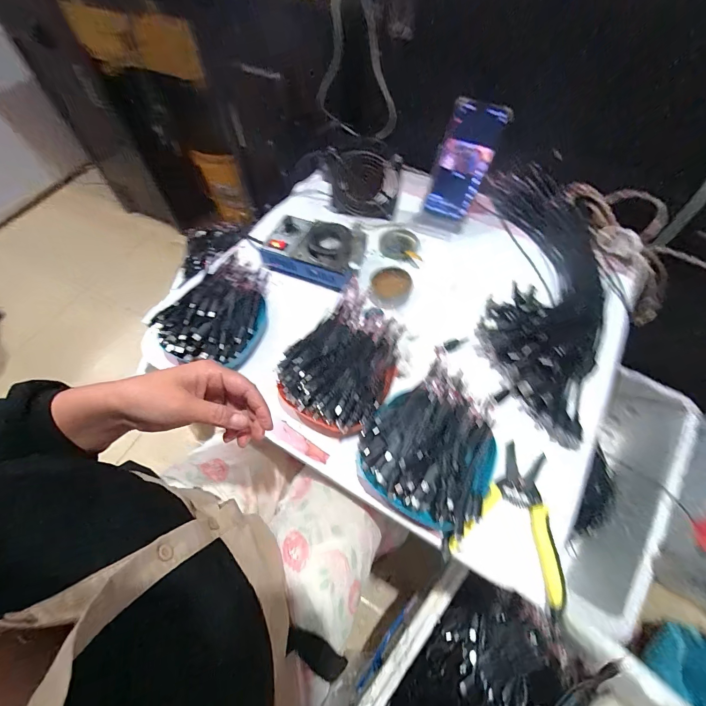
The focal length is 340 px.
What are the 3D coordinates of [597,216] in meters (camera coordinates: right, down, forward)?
(0.397, -0.220, 0.583)

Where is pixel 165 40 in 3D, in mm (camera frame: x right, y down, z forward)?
(-410, -677, 761)

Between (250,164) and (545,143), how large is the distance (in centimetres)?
83.7

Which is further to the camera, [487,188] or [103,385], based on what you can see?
[487,188]

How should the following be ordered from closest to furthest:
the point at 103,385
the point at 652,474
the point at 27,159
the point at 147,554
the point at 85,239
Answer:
the point at 147,554 → the point at 103,385 → the point at 652,474 → the point at 27,159 → the point at 85,239

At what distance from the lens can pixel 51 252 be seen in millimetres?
1448

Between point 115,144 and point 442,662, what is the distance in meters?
1.647

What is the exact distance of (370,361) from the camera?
435mm

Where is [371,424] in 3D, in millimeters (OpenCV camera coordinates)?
(21, 84, 394)

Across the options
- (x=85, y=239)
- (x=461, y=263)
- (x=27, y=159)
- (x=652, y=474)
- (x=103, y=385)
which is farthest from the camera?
(x=85, y=239)

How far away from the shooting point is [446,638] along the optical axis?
0.507m

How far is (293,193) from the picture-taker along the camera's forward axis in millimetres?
663

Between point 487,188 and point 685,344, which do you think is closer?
point 487,188

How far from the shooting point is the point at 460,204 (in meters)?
0.594

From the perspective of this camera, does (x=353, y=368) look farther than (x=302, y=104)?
No

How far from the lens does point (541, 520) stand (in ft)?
1.190

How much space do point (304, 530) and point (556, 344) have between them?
1.316ft

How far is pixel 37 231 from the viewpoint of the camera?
139.7 centimetres

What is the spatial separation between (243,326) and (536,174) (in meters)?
0.547

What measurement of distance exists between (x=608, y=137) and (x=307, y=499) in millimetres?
692

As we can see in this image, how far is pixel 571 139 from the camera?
0.569 metres

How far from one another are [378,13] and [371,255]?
0.352m

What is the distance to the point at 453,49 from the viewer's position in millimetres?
643
